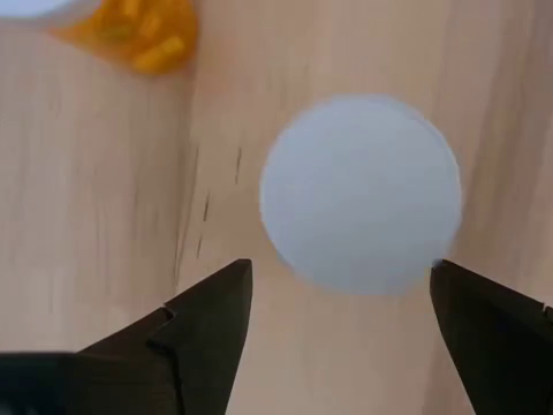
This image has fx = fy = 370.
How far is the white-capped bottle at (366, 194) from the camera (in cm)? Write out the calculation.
Actual size: about 4.4 cm
Opposite edges: (259, 194), (460, 194)
Size in pixels = 460 - 259 = 201 px
Depth = focal length * actual size / size in pixels = 370 * 4.4 / 201 = 8.1 cm
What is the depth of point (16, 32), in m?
0.140
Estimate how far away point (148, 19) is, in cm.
12.1
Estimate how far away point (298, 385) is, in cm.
15.7
